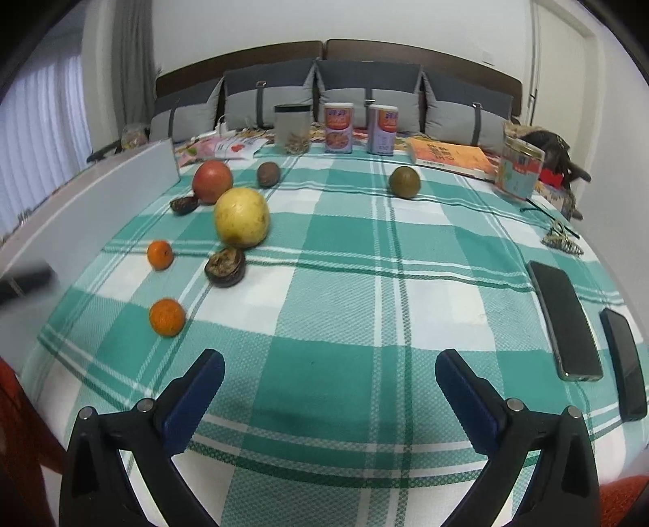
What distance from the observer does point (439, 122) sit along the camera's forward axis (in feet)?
3.403

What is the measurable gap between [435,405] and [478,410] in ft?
0.276

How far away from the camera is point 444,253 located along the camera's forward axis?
0.250 meters

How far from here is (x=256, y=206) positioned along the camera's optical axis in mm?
227

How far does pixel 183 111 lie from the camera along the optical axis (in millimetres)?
1081

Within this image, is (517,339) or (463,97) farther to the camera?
(463,97)

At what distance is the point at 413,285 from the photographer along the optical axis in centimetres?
21.6

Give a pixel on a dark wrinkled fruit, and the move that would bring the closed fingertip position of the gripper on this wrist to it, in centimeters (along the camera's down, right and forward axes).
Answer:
(225, 267), offset (-4.7, -9.0, 7.7)

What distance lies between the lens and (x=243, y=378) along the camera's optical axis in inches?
6.01

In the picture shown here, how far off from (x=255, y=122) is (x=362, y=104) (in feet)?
1.914

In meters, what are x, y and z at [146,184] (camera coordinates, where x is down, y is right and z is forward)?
(-0.171, -0.328, 0.340)

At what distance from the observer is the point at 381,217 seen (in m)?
0.301

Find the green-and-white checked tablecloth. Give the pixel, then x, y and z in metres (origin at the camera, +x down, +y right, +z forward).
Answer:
(341, 284), at (0.005, 0.012, 0.217)

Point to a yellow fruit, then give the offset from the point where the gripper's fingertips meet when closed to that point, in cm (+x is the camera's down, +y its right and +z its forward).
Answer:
(241, 217), offset (-9.4, -8.1, 8.9)

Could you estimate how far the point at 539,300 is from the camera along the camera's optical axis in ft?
0.643

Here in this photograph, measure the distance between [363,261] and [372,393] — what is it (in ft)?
0.427

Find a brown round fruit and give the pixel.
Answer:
(268,174)

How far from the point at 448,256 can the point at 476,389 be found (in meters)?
0.202

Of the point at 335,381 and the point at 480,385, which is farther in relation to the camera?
the point at 335,381

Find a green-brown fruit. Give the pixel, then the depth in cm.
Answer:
[405, 182], 32.5 cm

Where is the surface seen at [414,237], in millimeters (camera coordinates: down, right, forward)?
(-48, 99, 272)

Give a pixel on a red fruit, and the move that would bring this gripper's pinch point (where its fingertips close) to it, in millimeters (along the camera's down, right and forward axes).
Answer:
(212,181), offset (-174, -163, 176)
